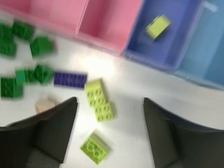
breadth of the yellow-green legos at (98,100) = 0.033 m.
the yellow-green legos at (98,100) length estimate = 0.079 m.
